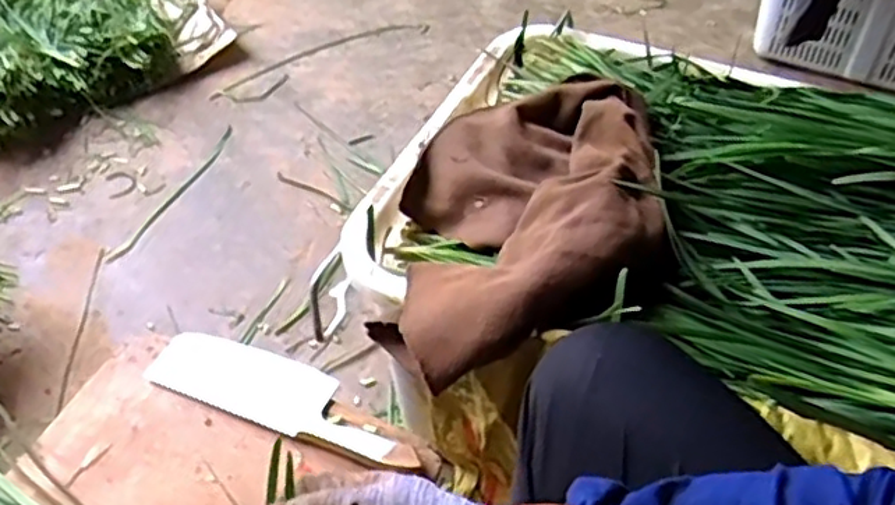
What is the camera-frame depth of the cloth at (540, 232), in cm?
74.2
